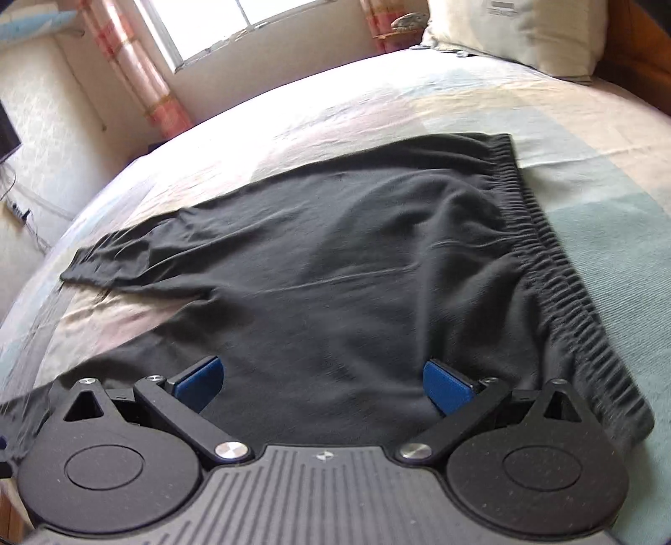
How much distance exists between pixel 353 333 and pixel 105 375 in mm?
239

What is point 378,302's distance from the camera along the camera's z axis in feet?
0.604

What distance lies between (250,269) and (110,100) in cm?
290.0

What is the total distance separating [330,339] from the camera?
18.0 cm

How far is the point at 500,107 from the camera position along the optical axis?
0.327m

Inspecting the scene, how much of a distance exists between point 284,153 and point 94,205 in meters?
1.117

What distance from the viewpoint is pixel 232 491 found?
0.146ft

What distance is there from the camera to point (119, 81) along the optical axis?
5.967ft

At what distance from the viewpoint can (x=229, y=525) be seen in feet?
0.121

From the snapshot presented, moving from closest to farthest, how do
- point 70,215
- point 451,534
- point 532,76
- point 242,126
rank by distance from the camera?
point 451,534 < point 532,76 < point 242,126 < point 70,215

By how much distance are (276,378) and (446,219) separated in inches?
5.85

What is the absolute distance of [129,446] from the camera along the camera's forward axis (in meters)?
0.051

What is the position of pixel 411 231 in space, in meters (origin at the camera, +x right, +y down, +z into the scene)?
(0.061, -0.040, 0.212)

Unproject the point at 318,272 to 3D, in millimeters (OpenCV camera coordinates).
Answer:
(-5, -11, 219)

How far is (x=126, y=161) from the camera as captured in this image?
2.179 m

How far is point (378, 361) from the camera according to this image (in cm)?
15.9

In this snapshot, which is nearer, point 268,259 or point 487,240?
point 487,240

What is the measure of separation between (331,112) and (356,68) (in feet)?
1.982

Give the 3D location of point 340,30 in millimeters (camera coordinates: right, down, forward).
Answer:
(112, -1882, 1705)

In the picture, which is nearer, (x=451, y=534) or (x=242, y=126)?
(x=451, y=534)

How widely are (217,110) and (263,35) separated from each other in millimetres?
733

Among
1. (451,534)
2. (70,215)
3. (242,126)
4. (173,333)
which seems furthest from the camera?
(70,215)

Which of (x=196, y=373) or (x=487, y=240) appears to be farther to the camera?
(x=487, y=240)
